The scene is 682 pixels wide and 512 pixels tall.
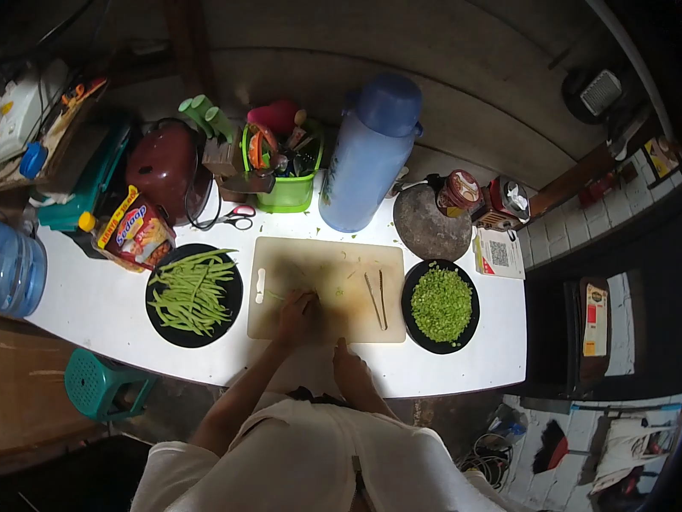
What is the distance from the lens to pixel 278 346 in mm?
444

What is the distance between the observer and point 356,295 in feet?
1.85

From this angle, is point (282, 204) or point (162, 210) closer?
point (162, 210)

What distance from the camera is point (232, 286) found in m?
0.51

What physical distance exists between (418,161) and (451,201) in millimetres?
133

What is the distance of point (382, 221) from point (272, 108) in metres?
0.38

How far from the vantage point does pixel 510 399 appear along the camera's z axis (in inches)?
51.21

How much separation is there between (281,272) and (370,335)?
0.24 meters

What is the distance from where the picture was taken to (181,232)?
0.54 meters

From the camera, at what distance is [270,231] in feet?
1.93

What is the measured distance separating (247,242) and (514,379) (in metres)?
0.84

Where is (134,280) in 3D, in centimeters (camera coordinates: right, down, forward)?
(-46.4, 4.8, 45.5)

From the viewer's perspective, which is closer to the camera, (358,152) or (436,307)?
(358,152)

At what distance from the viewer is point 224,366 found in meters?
0.47

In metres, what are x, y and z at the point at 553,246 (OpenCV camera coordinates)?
(1.416, -0.087, 1.316)

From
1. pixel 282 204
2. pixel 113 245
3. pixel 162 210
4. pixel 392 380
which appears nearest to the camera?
pixel 113 245

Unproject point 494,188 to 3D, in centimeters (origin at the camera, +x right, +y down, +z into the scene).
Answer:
(43.2, -19.2, 62.8)

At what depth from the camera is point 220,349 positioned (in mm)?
470

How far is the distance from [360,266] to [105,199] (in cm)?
58.5

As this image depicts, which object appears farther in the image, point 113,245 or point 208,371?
point 208,371

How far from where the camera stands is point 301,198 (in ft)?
1.93

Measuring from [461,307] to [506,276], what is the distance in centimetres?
25.9

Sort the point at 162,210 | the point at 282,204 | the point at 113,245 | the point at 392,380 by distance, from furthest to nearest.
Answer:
1. the point at 282,204
2. the point at 392,380
3. the point at 162,210
4. the point at 113,245
